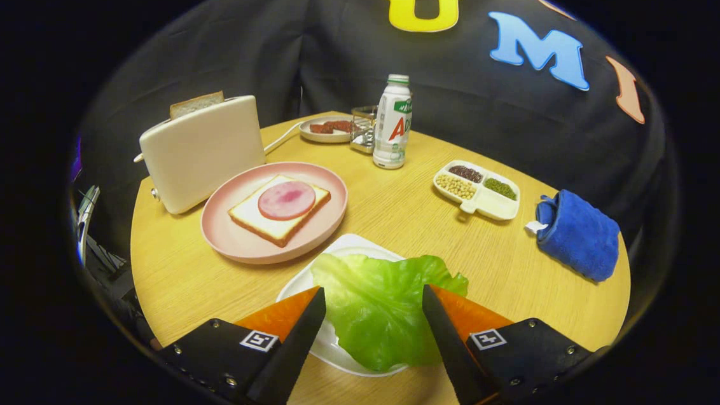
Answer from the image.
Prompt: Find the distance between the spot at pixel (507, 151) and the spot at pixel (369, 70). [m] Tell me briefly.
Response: Roughly 0.596 m.

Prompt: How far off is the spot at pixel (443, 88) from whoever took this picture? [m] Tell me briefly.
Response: About 0.546 m from the camera.

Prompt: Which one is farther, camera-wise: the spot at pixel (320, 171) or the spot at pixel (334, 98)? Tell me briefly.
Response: The spot at pixel (334, 98) lies farther out.

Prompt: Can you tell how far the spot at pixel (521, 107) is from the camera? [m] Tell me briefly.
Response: I'd say 0.430 m.

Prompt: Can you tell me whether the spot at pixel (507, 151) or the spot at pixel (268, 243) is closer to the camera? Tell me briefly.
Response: The spot at pixel (268, 243), by the look of it.

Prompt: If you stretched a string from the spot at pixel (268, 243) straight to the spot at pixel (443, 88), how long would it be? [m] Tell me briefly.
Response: They're about 0.693 m apart.

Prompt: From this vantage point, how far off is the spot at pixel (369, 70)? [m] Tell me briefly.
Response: The spot at pixel (369, 70) sits about 0.644 m away.

